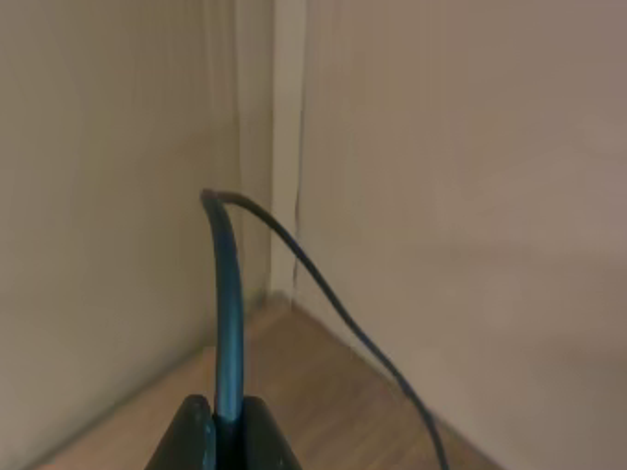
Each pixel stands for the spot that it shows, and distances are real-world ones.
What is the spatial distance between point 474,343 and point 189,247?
0.733ft

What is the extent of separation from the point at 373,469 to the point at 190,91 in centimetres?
31.9

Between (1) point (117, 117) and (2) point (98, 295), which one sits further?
(2) point (98, 295)

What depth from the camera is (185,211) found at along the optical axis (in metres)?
0.450

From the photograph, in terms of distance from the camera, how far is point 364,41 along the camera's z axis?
1.195 feet

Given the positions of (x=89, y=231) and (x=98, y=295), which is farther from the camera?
(x=98, y=295)

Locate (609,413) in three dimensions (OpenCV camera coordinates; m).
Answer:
(0.171, 0.104, 0.383)

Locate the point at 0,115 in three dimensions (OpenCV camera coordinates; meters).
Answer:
(-0.165, -0.063, 0.294)

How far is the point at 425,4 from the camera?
1.062 feet

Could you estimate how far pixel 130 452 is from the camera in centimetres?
47.4

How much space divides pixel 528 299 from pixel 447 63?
149 mm

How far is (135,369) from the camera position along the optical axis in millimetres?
510

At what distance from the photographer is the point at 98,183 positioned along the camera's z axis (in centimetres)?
37.1

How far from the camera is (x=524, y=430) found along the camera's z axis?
44.7 centimetres

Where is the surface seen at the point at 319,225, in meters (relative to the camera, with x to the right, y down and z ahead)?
(0.004, -0.008, 0.496)

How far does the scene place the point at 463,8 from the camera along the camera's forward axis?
310 millimetres

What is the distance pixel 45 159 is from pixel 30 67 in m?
0.059

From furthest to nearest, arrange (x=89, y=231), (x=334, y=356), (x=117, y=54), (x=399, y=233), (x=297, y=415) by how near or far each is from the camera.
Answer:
(x=334, y=356) > (x=297, y=415) > (x=399, y=233) > (x=89, y=231) > (x=117, y=54)

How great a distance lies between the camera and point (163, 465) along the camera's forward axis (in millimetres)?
68

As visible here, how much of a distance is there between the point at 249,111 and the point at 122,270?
0.498ft

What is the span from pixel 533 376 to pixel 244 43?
11.38 inches

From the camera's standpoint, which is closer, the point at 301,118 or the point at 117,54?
the point at 117,54

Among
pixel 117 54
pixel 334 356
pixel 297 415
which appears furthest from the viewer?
pixel 334 356
